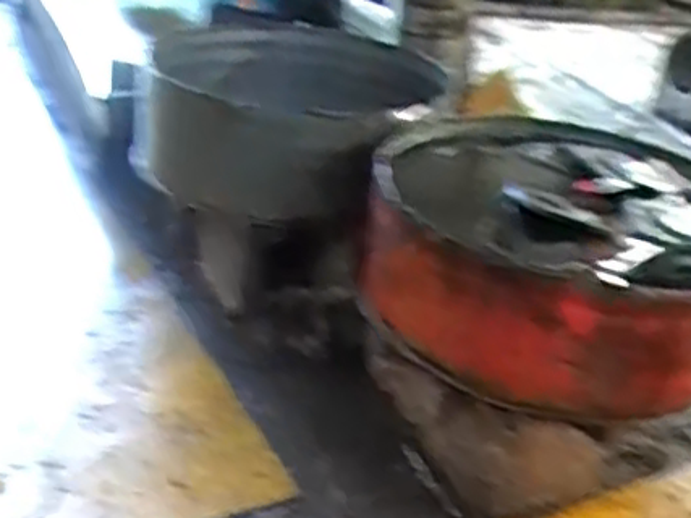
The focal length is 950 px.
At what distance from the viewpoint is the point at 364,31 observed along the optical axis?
1811 mm

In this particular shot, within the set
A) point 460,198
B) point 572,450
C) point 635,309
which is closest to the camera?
point 635,309

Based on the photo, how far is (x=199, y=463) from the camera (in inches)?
46.92

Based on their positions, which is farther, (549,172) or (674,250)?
(549,172)

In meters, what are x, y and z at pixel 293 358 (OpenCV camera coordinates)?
(-0.075, 0.145, 1.377)

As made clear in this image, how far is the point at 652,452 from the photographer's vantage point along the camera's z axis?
4.475 ft

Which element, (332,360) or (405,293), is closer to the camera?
(405,293)

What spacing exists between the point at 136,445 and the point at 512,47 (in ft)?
5.780

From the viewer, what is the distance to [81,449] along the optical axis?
119.5 cm

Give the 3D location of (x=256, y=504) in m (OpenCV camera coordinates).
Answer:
(-0.109, 0.300, 1.160)

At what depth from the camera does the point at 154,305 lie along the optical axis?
138.3 centimetres

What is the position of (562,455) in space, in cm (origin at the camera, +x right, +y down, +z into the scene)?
(27.3, 24.8, 118.9)

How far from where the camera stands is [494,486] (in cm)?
121.5

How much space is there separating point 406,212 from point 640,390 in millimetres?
343

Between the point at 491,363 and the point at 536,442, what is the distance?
11.4 cm

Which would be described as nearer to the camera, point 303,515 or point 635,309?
point 635,309

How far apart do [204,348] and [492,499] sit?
1.481ft

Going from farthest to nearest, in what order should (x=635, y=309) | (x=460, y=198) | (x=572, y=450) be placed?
(x=460, y=198)
(x=572, y=450)
(x=635, y=309)

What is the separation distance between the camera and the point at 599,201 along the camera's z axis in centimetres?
127.8

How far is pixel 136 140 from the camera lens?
4.566 ft

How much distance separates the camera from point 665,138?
248.2 centimetres

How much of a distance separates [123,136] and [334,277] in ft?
1.269

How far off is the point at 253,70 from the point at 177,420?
55.7 centimetres
